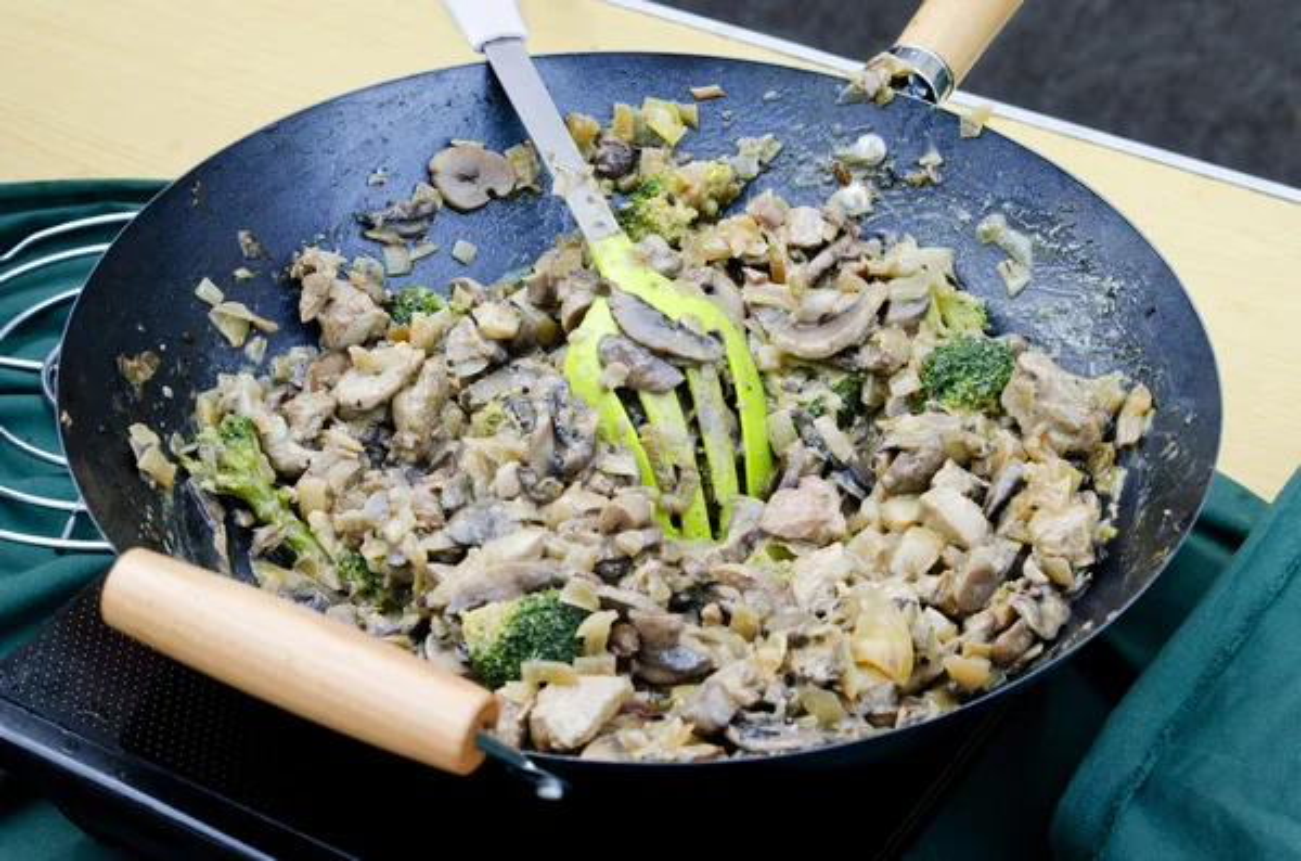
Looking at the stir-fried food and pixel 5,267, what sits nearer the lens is the stir-fried food.
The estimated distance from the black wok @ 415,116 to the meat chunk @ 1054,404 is 0.247 m.
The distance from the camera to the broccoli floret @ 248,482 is 0.675 m.
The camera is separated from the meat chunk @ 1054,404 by 0.672 m.
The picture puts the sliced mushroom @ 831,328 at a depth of 0.716 m.
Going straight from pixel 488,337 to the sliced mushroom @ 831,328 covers 0.117 m.
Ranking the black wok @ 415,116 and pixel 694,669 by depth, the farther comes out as the black wok @ 415,116.
